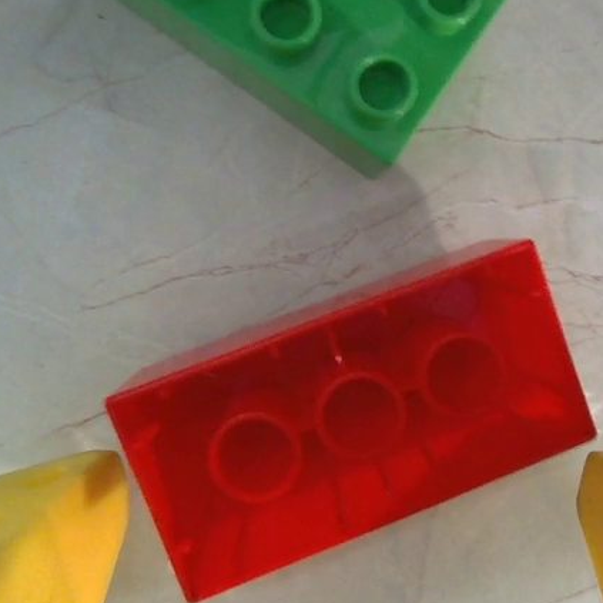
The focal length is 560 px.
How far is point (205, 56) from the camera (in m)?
0.091
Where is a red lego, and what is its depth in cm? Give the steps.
Location: (351, 419)
Edge pixels: (145, 496), (560, 328)
Apparent size = √((560 - 145)² + (496 - 328)²) = 448 px
Actual size ≈ 6.5 cm
Distance from the camera = focal length · actual size / apparent size = 560 · 6.5 / 448 = 8.1 cm
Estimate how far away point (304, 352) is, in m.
0.080
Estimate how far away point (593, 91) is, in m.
0.103
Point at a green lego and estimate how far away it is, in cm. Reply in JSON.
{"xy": [315, 26], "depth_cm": 7.4}
